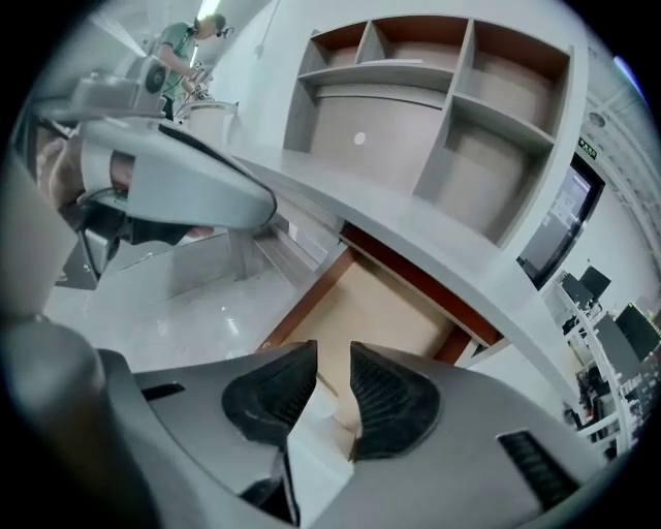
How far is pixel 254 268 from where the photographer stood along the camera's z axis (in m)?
0.839

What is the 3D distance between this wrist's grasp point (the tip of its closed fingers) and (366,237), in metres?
0.117

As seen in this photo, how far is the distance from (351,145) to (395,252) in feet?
1.941

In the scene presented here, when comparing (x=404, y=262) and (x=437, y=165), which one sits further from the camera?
(x=437, y=165)

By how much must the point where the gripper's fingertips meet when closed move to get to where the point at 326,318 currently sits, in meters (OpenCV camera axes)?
(-0.003, 0.025, 0.114)

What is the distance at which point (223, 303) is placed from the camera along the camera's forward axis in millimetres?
682

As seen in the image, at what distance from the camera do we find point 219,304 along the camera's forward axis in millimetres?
670

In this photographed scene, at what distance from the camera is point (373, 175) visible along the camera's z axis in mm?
524

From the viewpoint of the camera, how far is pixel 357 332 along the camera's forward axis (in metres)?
0.205

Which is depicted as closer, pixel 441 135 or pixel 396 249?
pixel 396 249

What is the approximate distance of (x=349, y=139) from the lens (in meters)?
0.524

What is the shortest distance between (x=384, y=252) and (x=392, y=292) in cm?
7.7

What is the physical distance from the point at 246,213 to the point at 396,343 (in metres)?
0.218

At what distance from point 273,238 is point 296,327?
2.244ft

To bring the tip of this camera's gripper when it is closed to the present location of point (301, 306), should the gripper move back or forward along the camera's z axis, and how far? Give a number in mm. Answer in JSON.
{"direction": "forward", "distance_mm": 86}

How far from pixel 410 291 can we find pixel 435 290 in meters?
0.070

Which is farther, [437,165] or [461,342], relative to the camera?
[437,165]

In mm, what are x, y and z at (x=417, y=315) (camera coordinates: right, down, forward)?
(114, 68, 191)

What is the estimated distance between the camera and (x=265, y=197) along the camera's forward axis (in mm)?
80

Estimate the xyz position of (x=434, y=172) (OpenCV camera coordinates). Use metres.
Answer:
(0.302, -0.279, 0.379)

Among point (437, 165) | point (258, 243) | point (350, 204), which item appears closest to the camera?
point (350, 204)

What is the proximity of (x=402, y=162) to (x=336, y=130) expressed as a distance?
1.090ft

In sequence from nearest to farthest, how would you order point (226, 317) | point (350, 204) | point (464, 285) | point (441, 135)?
point (464, 285), point (350, 204), point (441, 135), point (226, 317)

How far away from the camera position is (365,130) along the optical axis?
18.45 inches

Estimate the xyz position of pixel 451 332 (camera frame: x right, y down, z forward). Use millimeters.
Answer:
(159, 90, 171)

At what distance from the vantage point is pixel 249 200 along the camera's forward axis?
0.072 m

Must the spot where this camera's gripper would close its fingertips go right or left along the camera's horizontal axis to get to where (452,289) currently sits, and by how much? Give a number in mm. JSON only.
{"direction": "right", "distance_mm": 80}
